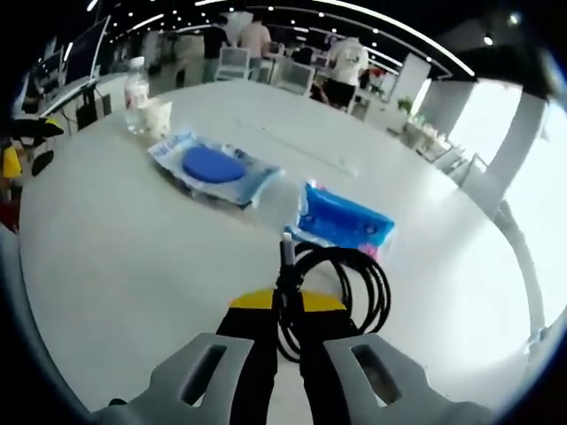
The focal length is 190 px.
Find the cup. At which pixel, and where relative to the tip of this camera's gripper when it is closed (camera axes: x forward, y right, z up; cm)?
(159, 116), offset (11.7, -23.5, 21.9)

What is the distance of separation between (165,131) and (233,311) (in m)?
0.348

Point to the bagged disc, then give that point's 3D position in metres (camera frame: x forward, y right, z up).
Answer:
[213,165], at (0.261, -0.111, 0.066)

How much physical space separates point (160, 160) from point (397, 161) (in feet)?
2.121

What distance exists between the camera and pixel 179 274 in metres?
0.153

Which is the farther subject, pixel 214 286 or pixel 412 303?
pixel 412 303

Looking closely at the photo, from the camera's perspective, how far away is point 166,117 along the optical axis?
0.261 metres

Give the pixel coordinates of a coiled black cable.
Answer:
[353,285]

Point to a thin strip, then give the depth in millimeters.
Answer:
(292, 148), 379 millimeters

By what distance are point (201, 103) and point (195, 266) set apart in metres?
0.525

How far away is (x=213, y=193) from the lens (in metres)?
0.221

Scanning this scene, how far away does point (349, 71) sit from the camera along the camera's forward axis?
183.3 cm

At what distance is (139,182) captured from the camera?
0.211m

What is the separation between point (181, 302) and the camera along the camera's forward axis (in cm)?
13.6

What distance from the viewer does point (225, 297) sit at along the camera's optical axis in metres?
0.154

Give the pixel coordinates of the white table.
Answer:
[115,266]

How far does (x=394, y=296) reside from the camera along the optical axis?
0.639 feet

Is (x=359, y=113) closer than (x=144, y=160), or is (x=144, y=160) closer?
(x=144, y=160)

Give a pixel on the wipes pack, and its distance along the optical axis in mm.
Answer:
(347, 228), 240 mm

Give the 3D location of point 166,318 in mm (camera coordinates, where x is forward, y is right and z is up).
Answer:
(120, -108, -97)

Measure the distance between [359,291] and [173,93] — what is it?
824 millimetres

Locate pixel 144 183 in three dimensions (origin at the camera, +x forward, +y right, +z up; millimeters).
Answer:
(214, -207, 37)

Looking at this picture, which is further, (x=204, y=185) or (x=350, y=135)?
(x=350, y=135)
